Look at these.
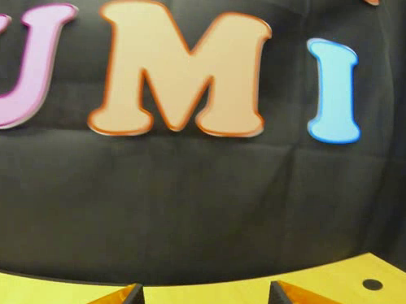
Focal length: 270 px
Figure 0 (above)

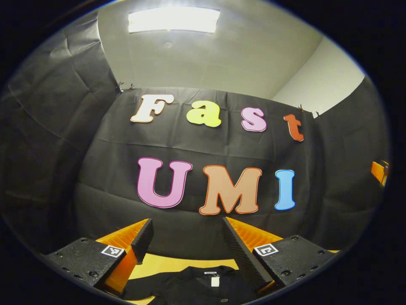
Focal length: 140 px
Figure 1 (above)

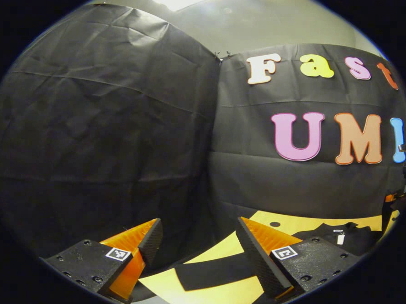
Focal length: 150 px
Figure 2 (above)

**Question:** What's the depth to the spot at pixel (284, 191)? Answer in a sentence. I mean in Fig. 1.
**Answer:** Measured from the camera, the spot at pixel (284, 191) is 65.9 cm away.

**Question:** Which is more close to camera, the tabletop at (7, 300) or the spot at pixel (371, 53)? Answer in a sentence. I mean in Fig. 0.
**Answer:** Measured from the camera, the closer of the tabletop at (7, 300) and the spot at pixel (371, 53) is the tabletop at (7, 300).

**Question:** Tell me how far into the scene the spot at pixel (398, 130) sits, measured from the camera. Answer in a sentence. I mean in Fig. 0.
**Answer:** The spot at pixel (398, 130) lies at roughly 55.5 cm from the camera.

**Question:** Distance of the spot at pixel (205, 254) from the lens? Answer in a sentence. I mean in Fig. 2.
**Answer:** The camera sees the spot at pixel (205, 254) at a depth of 34.0 cm.

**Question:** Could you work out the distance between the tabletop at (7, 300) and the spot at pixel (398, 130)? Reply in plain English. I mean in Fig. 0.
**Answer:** Straight-line distance, the tabletop at (7, 300) to the spot at pixel (398, 130): 100.0 cm.

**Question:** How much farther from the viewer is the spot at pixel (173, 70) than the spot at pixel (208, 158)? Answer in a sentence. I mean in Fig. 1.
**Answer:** The extra depth of the spot at pixel (173, 70) over the spot at pixel (208, 158) is 97.7 cm.

